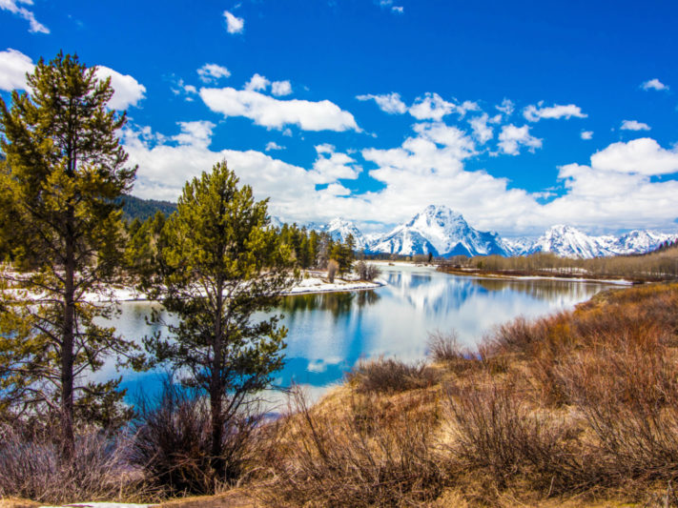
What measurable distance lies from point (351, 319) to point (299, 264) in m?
19.8

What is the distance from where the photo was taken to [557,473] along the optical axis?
3.65m

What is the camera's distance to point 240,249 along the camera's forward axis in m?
11.3

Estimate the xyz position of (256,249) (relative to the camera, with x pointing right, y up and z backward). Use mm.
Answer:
(-2663, 141, -10825)

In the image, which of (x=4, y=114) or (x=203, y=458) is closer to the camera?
(x=203, y=458)

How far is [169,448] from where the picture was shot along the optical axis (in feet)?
20.9

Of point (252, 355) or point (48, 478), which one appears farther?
point (252, 355)

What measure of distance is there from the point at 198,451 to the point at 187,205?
7.36 meters

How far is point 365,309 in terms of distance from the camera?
39597 millimetres

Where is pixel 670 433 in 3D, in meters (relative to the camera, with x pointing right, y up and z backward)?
(3.27, -1.77, -3.49)

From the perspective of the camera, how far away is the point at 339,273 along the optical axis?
78489 mm

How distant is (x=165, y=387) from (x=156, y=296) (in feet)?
16.6

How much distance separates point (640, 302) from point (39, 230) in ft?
93.4

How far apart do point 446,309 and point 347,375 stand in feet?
95.4

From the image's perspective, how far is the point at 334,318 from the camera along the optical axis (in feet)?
108

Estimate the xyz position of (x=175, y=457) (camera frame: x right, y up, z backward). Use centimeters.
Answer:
(-303, -377, -622)

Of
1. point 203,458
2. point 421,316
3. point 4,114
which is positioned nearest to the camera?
point 203,458

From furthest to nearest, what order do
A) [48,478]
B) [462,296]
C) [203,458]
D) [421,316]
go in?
[462,296], [421,316], [203,458], [48,478]

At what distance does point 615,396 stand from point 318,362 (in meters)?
16.3

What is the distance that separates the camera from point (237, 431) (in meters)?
7.39

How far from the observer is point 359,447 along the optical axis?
409 centimetres

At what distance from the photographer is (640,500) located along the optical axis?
10.2 feet

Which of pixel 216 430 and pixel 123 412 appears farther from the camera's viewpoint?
pixel 123 412
